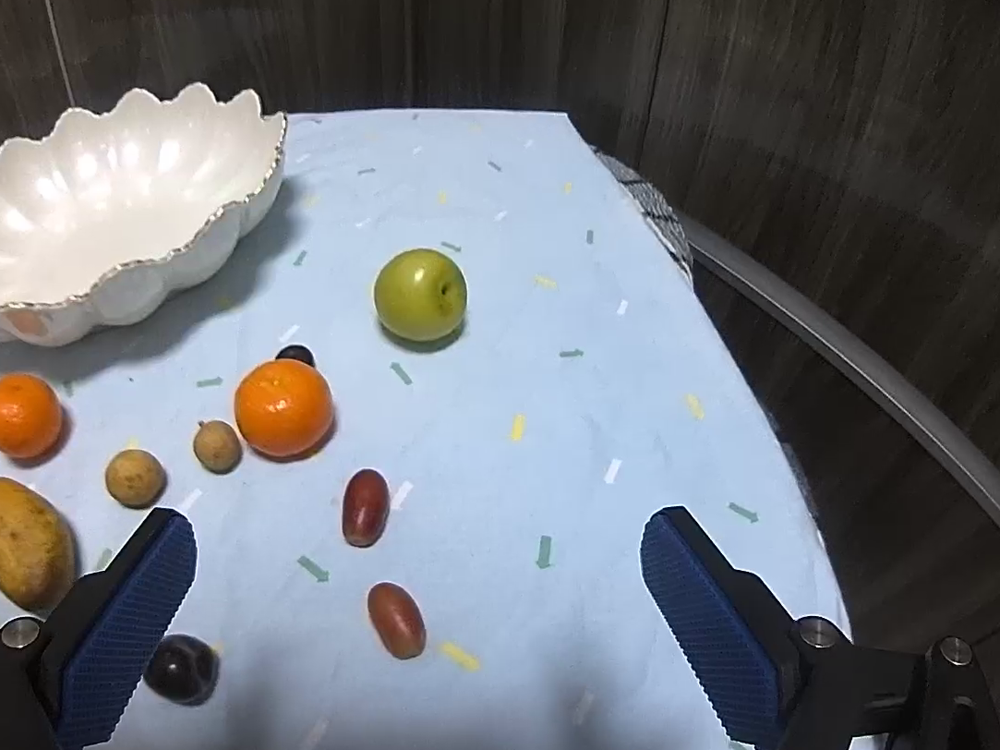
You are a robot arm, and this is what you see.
<question>Rotating the image by a half turn, which half holds the white scalloped bowl at [109, 214], right or left?</question>
<answer>right</answer>
<question>Sweeping your gaze down the frame from its upper edge, which would you notice first, the small reddish-brown oval fruit at [396, 619] or the round green apple?</question>
<answer>the round green apple</answer>
<question>If depth keying removed only the more distant of the round green apple and the small reddish-brown oval fruit at [396, 619], would the small reddish-brown oval fruit at [396, 619] disappear from the picture?</question>
<answer>no</answer>
